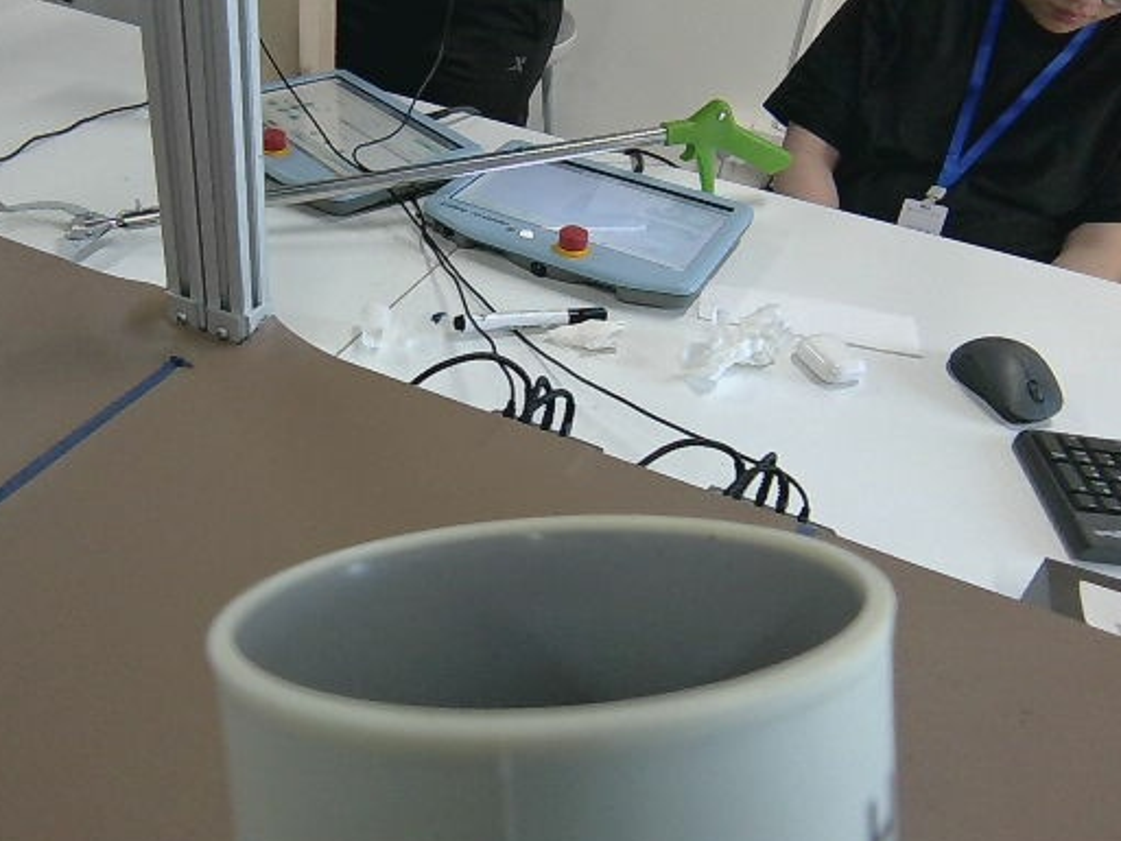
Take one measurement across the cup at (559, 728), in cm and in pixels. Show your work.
Physical size ≈ 7.8 cm
Endpoints: (223, 728), (892, 728)
Size in pixels = 892 − 223 = 669 px
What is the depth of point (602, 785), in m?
0.10
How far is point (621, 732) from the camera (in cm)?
10.1
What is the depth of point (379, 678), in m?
0.16
